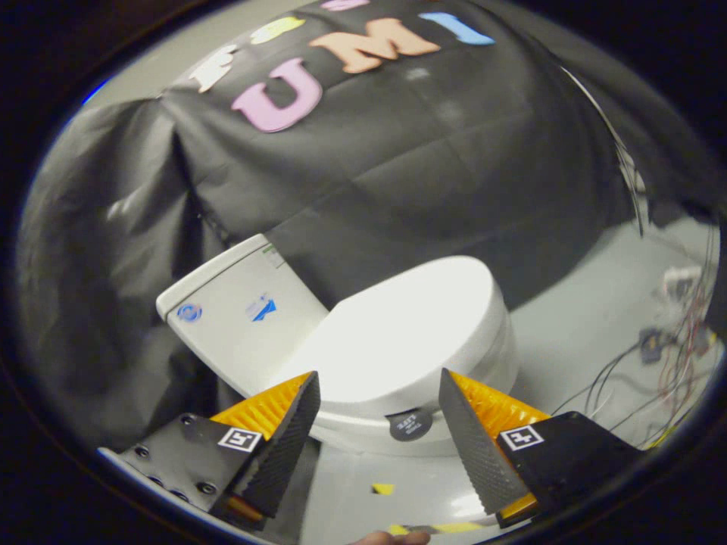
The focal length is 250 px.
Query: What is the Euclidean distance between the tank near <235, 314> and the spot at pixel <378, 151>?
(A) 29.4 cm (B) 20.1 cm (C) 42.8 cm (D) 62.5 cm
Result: (D)
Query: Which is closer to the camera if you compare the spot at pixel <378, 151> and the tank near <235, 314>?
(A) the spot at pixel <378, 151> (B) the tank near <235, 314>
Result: (B)
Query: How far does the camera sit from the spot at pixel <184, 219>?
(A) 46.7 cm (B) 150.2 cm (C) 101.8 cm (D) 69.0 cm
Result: (D)
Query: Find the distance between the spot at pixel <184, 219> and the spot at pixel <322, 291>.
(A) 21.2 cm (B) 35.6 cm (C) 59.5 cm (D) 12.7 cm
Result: (C)
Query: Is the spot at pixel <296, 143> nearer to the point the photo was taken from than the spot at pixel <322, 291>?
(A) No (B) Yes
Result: (B)
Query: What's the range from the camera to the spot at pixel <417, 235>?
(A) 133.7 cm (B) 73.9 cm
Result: (B)
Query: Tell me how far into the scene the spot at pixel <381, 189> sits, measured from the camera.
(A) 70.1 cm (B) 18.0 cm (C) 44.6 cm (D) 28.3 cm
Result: (A)
